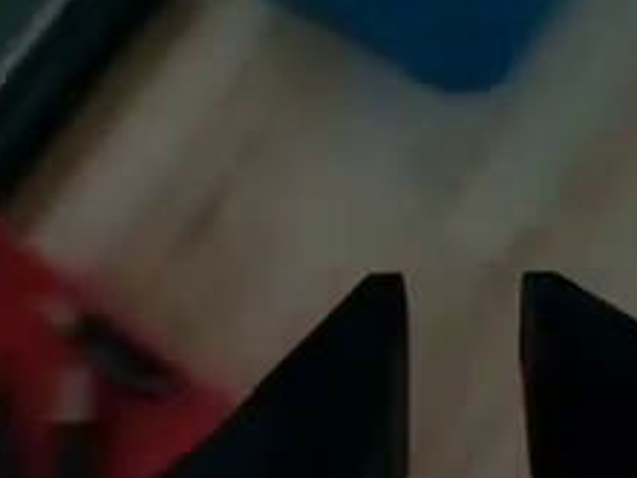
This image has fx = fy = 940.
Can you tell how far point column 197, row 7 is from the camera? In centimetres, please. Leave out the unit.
33.1
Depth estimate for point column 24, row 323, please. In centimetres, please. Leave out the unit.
30.9
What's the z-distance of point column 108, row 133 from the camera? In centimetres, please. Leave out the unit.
32.3
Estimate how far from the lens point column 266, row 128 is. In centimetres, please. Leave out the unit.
30.8
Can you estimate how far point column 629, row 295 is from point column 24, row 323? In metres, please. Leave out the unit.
0.188
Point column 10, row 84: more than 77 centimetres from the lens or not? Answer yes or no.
no
